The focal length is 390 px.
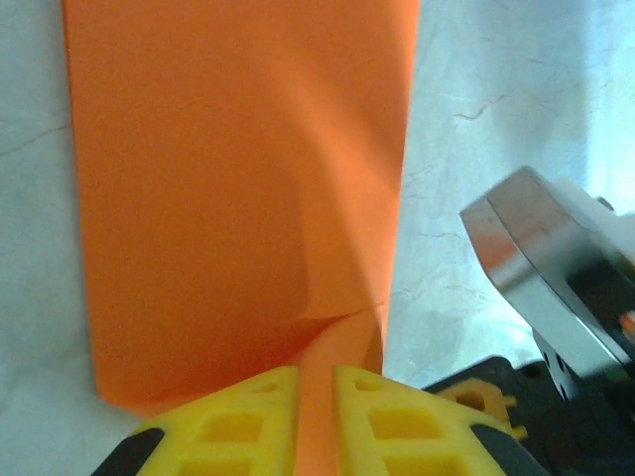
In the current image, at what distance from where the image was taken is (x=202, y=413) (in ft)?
0.225

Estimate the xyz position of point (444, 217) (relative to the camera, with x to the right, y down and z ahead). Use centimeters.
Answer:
(5.6, -0.9, 16.5)

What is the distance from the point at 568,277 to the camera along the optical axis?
0.075m

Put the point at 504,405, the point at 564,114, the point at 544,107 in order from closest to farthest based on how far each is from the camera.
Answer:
1. the point at 504,405
2. the point at 544,107
3. the point at 564,114

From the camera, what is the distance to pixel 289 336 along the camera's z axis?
115 millimetres

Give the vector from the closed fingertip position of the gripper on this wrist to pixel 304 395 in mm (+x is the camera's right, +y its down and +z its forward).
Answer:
(-3, 12, 24)

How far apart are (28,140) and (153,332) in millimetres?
45

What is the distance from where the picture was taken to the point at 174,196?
0.086 metres

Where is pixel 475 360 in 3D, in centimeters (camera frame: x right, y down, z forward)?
(8.7, 6.5, 20.7)

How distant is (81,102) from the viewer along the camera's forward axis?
0.235 ft

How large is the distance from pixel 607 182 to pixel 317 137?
14.52 inches

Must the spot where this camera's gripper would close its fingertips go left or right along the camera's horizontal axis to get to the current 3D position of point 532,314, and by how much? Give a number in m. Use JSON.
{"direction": "right", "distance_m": 0.046}

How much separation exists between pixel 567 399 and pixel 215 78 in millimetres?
134

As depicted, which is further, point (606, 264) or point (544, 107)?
point (544, 107)

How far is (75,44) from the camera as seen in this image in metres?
0.070

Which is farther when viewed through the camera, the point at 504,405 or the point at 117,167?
the point at 504,405

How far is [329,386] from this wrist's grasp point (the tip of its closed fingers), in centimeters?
3.2

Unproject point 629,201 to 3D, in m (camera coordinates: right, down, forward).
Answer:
(0.363, -0.043, 0.440)

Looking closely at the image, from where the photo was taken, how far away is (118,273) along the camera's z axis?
3.15 inches

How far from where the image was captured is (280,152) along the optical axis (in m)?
0.105

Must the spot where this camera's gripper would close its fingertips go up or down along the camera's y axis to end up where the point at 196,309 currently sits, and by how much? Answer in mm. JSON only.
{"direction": "up", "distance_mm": 18}

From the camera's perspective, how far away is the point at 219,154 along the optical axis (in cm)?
9.3

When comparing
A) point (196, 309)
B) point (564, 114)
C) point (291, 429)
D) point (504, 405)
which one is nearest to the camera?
point (291, 429)

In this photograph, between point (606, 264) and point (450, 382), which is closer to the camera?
point (606, 264)

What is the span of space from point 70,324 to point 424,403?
0.226 feet

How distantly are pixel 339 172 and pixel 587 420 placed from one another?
9.9 cm

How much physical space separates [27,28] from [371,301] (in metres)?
0.116
